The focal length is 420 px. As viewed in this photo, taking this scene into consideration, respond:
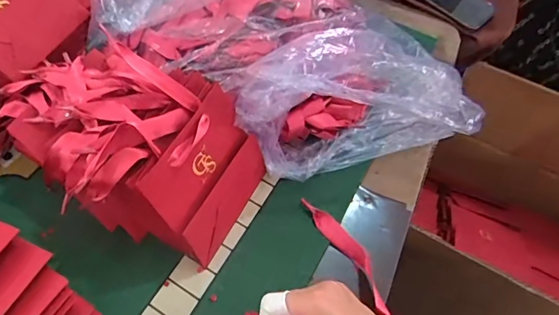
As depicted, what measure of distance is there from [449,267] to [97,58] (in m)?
0.519

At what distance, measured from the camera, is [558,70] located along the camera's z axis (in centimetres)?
86.5

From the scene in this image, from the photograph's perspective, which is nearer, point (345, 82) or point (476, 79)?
point (345, 82)

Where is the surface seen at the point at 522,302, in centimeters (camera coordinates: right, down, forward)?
(30.0, 18.1, 58.3)

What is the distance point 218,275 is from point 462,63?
551mm

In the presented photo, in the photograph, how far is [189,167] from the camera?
0.401 meters

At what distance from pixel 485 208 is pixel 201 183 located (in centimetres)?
70.0

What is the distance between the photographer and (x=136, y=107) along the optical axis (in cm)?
40.1

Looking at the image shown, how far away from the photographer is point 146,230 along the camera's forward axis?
433 mm

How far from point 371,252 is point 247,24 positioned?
29.9 centimetres

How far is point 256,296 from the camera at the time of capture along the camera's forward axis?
1.425 feet

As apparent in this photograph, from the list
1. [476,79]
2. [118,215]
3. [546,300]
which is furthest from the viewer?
[476,79]

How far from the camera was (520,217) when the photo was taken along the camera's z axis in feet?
3.051

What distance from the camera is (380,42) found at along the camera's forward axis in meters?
0.479

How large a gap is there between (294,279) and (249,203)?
96mm

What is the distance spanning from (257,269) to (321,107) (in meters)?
0.198

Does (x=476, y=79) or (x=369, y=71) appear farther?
(x=476, y=79)

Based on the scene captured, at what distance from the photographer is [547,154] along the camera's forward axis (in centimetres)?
90.2

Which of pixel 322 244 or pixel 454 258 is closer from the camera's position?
pixel 322 244

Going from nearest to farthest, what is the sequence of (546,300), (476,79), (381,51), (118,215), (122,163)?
(122,163), (118,215), (381,51), (546,300), (476,79)

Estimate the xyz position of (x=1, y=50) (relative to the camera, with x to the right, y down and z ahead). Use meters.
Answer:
(-0.313, -0.120, 0.437)

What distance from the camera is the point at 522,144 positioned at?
0.904 m

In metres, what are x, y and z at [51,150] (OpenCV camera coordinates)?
(-0.226, -0.007, 0.393)
